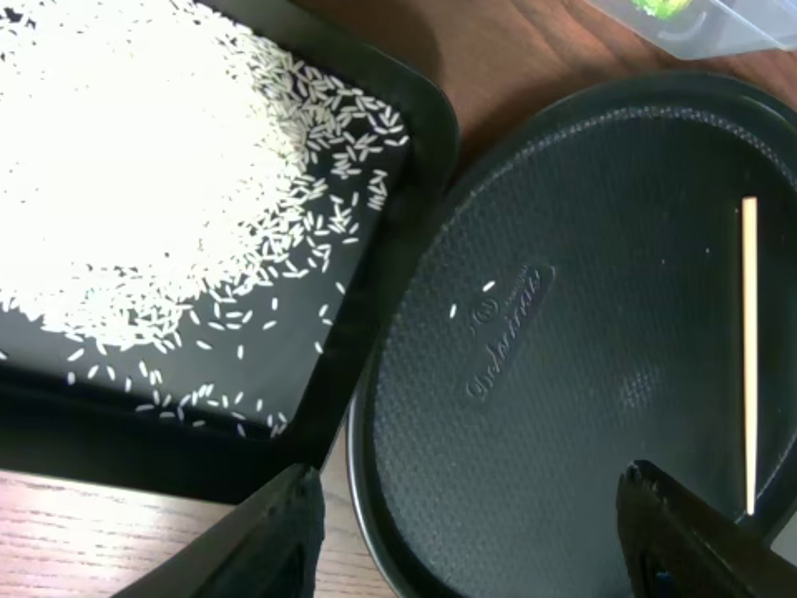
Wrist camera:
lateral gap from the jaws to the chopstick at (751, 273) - 179 mm to the right
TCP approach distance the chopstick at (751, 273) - 246 mm
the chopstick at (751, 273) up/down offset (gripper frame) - 63 mm down
